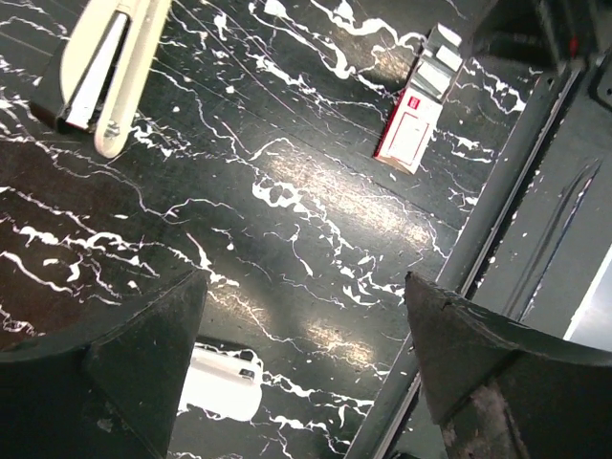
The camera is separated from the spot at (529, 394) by 6.7 cm.
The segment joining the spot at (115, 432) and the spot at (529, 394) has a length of 8.6 cm.
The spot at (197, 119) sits 31.8 cm from the camera.
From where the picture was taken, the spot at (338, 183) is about 34.4 cm away.
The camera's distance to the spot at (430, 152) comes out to 35.6 cm.
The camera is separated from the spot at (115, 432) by 8.2 cm.
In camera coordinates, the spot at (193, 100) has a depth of 31.6 cm.
